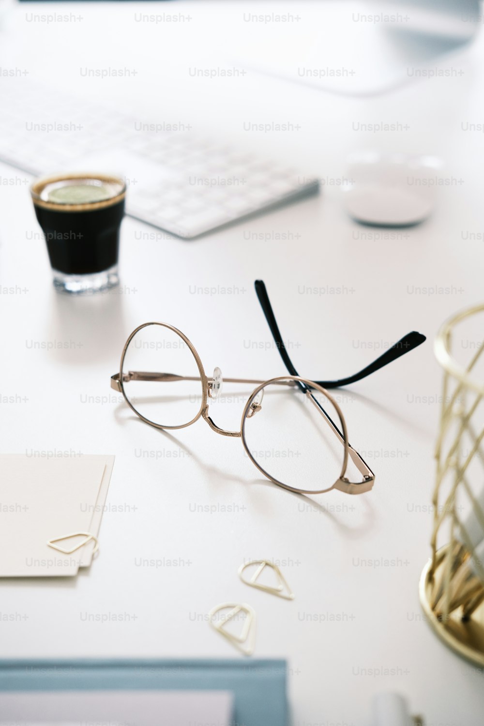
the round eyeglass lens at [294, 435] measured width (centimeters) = 4.5
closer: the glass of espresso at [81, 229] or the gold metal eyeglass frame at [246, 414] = gold metal eyeglass frame
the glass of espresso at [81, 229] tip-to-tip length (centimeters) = 6.6
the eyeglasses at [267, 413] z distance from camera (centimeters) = 51.7
